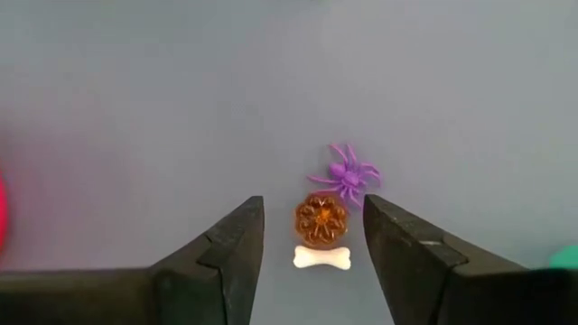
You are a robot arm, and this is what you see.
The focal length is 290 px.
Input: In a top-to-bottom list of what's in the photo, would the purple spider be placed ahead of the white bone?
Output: yes
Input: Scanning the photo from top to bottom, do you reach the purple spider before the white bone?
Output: yes
